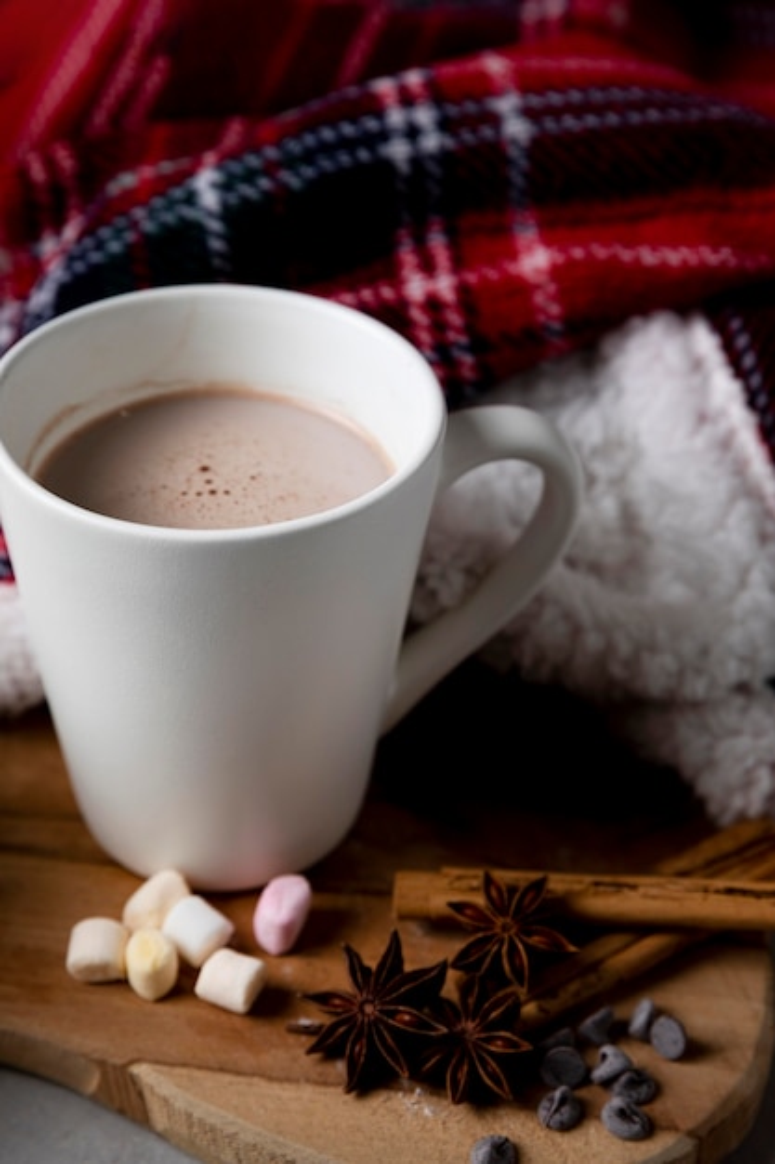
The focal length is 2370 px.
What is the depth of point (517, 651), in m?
0.457
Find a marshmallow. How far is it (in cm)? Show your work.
Location: (281, 912)
Opposite edges: (268, 952), (296, 874)
Span in pixels = √((296 - 268)² + (952 - 874)²) = 83 px
Physical span ≈ 1.5 cm
Distance from the camera = focal length × physical span / span in pixels = 2370 × 1.5 / 83 = 42.8 cm
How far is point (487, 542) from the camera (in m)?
0.451
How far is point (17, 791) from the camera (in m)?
0.453
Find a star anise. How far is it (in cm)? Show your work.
Location: (378, 1014)
Opposite edges: (344, 1088), (439, 962)
Span in pixels = √((439 - 344)² + (1088 - 962)²) = 158 px
Physical span ≈ 2.7 cm
Distance from the camera = focal length × physical span / span in pixels = 2370 × 2.7 / 158 = 40.5 cm
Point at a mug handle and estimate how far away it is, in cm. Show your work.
Location: (515, 566)
Opposite edges: (389, 729), (541, 417)
Span in pixels = √((541 - 389)² + (729 - 417)²) = 347 px
Physical span ≈ 6.4 cm
Distance from the camera = focal length × physical span / span in pixels = 2370 × 6.4 / 347 = 43.7 cm
